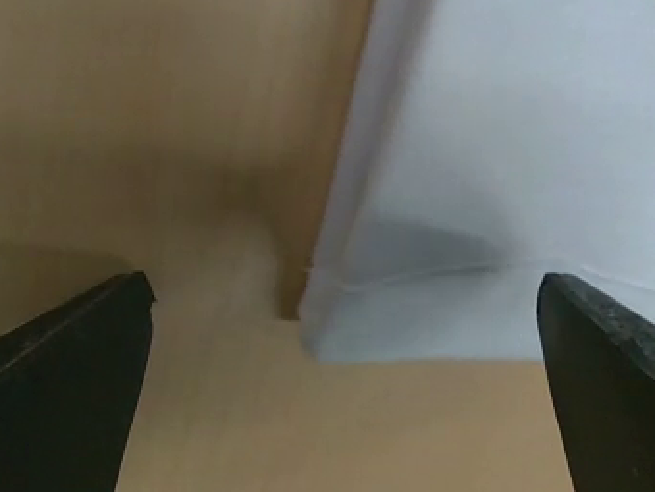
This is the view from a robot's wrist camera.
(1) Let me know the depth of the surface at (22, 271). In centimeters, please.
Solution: 14.9 centimeters
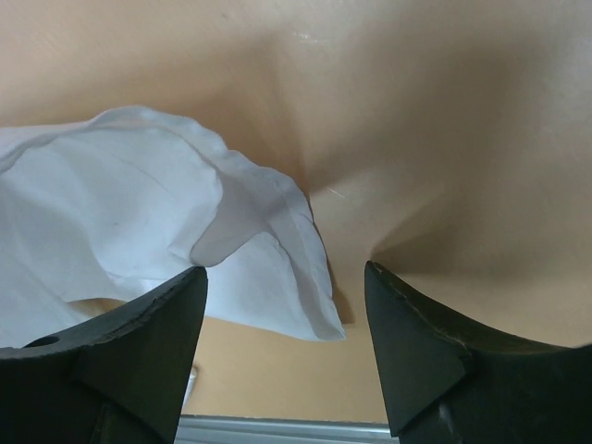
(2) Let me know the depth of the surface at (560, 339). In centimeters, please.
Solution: 14.1 centimeters
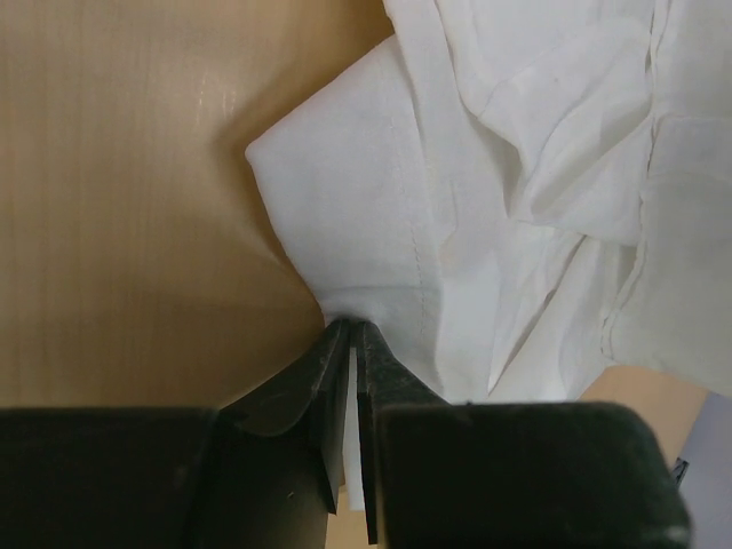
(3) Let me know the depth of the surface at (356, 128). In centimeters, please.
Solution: 12.3 centimeters
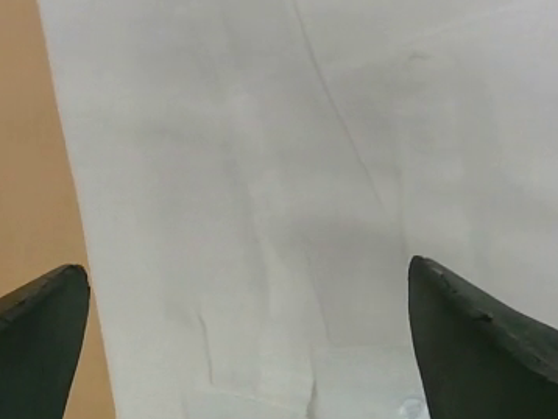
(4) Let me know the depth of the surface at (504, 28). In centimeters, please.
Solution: 20.5 centimeters
